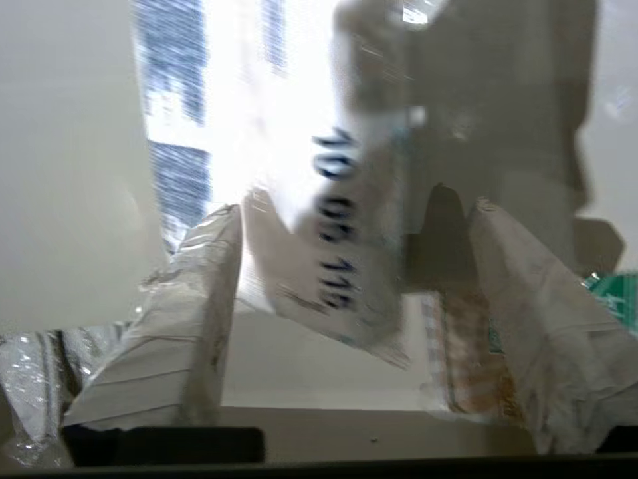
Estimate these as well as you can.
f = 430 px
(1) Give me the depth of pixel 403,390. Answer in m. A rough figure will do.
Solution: 0.45
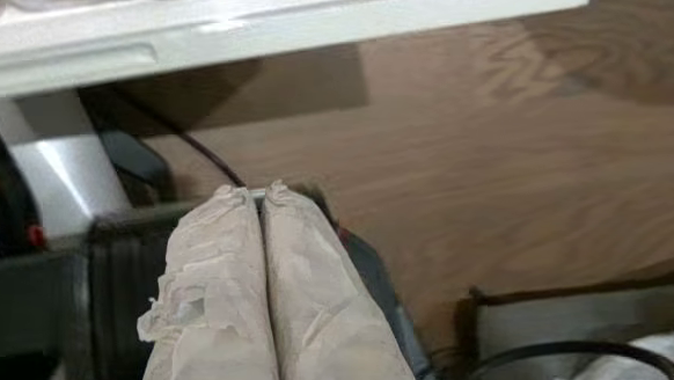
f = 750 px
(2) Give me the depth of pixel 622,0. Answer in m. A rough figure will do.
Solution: 1.04
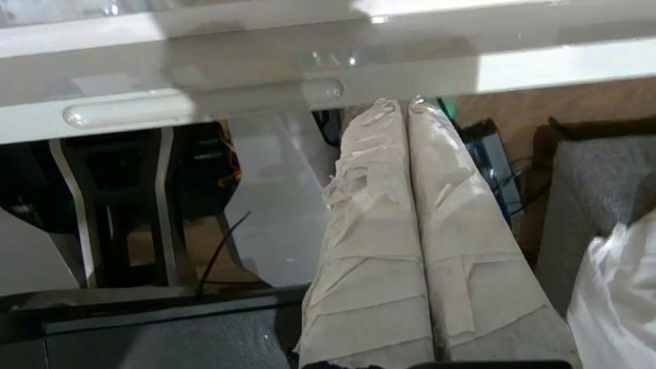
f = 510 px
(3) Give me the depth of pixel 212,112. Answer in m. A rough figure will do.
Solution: 0.22
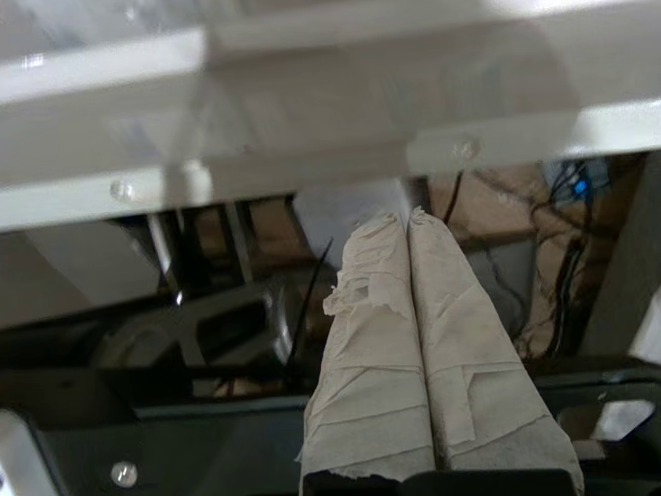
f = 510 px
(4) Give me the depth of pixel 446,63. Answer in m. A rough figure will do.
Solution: 0.16
